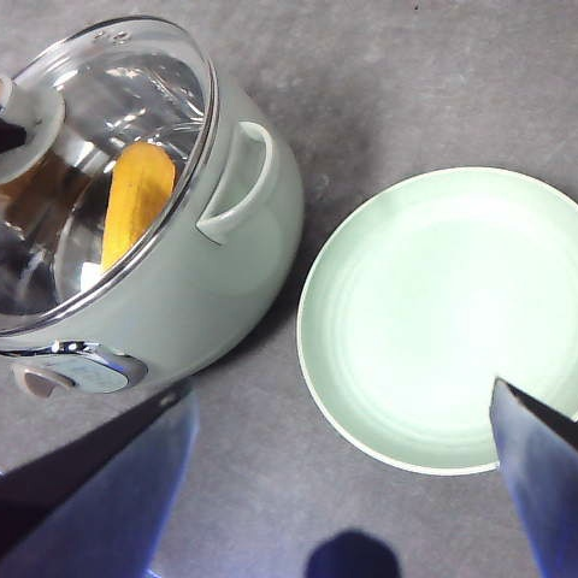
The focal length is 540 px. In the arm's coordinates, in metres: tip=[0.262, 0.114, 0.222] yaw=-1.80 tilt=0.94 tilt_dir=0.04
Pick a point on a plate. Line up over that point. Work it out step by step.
Plate: at (461, 318)
Going straight down, the gripper lands at: (469, 510)
Offset right in the picture ≈ 0.010 m
Offset up in the picture ≈ 0.114 m
Picture right, in the arm's axes = (cos(yaw), sin(yaw)) = (cos(-1.80), sin(-1.80)) = (-0.227, -0.974)
Picture up, in the arm's axes = (-sin(yaw), cos(yaw)) = (0.974, -0.227)
Move = offset right * picture right + offset up * picture up = 0.010 * (-0.227, -0.974) + 0.114 * (0.974, -0.227) = (0.109, -0.036) m
Target = tip + move = (0.262, 0.114) + (0.109, -0.036) = (0.371, 0.078) m
Distance to move = sqrt(0.109^2 + (-0.036)^2) = 0.115 m
Lined up already (within 0.02 m)? 0.115 >= 0.02, so no
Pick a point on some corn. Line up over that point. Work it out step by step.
Corn: at (140, 205)
Going straight down, the gripper lands at: (469, 510)
Offset right in the picture ≈ -0.199 m
Offset up in the picture ≈ 0.201 m
Picture right, in the arm's axes = (cos(yaw), sin(yaw)) = (cos(-1.80), sin(-1.80)) = (-0.227, -0.974)
Picture up, in the arm's axes = (-sin(yaw), cos(yaw)) = (0.974, -0.227)
Move = offset right * picture right + offset up * picture up = -0.199 * (-0.227, -0.974) + 0.201 * (0.974, -0.227) = (0.241, 0.148) m
Target = tip + move = (0.262, 0.114) + (0.241, 0.148) = (0.503, 0.262) m
Distance to move = sqrt(0.241^2 + 0.148^2) = 0.283 m
Lined up already (within 0.02 m)? 0.283 >= 0.02, so no
